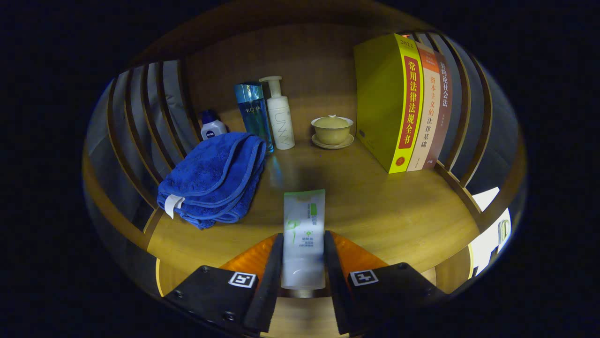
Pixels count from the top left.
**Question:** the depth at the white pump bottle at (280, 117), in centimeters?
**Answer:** 33.6

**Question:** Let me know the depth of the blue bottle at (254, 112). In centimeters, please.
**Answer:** 29.9

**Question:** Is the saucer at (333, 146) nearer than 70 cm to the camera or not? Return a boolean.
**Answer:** true

